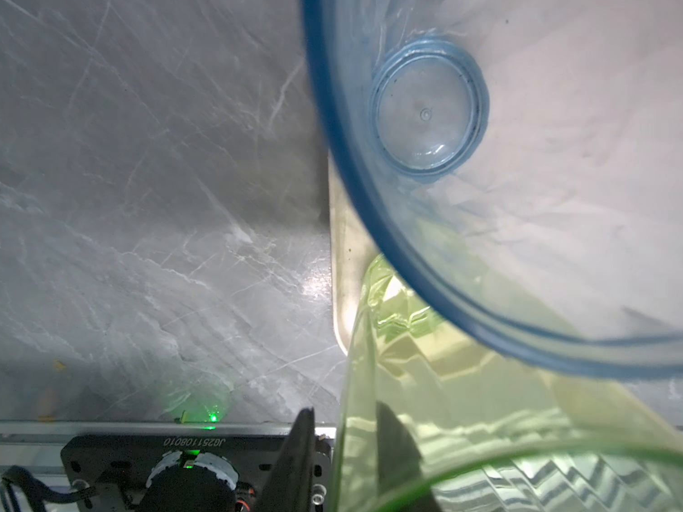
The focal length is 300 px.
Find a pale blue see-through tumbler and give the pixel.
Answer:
(427, 115)

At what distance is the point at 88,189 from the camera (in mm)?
180

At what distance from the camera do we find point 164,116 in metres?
0.167

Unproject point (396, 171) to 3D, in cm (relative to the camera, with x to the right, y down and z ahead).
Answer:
(3.0, -4.3, 16.5)

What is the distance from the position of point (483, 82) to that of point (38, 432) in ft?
1.237

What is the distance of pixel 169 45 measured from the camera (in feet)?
0.513

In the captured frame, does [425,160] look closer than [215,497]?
Yes

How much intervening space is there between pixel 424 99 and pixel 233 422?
0.238 m

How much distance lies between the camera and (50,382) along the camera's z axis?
0.734ft

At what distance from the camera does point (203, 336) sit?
0.207 meters

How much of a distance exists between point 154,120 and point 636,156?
261 millimetres

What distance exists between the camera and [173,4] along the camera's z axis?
151mm

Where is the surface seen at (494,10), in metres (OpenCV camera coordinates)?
(0.073, -0.110, 0.143)

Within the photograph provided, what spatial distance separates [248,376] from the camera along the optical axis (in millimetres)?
215

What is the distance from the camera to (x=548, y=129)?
6.21 inches

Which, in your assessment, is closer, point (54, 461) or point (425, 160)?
point (425, 160)

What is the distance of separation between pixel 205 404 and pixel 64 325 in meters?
0.106

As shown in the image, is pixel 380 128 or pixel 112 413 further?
pixel 112 413
